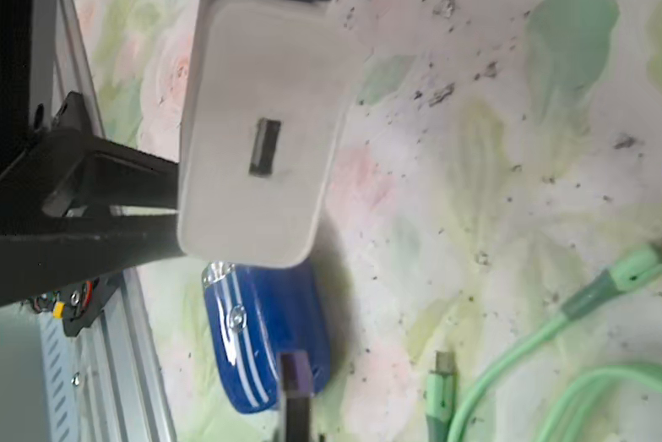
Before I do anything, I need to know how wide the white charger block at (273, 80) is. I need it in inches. 1.3 in
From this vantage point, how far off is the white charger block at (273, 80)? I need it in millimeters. 114 mm
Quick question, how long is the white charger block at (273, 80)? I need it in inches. 2.2 in
